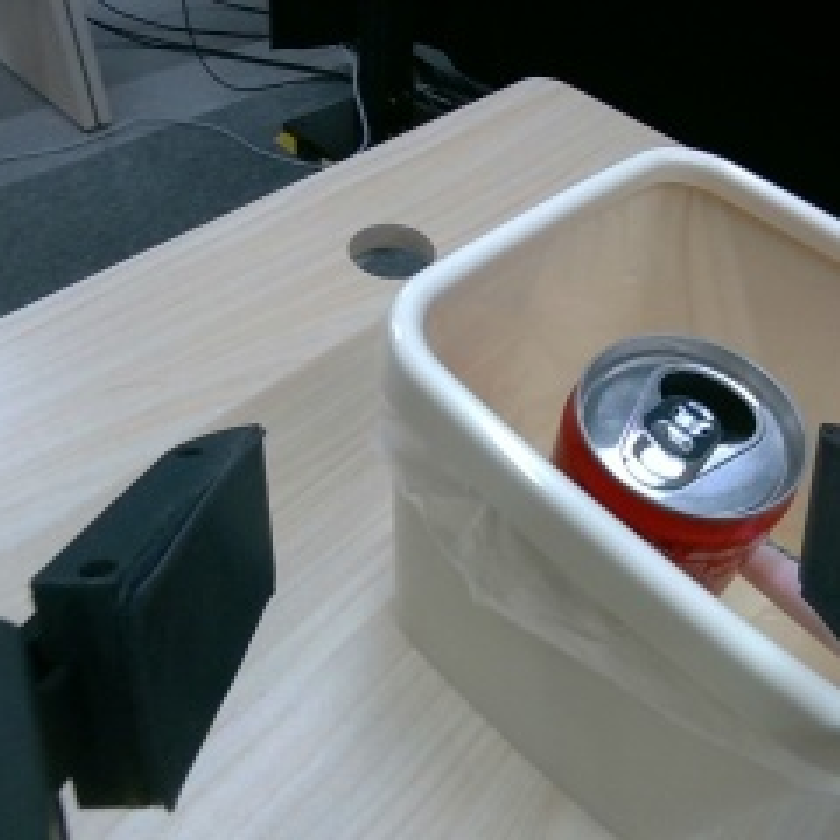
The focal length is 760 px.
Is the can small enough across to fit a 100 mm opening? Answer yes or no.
yes

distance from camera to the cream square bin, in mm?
approx. 174 mm

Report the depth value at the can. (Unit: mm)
approx. 171 mm

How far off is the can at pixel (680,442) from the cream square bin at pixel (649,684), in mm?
approx. 56 mm

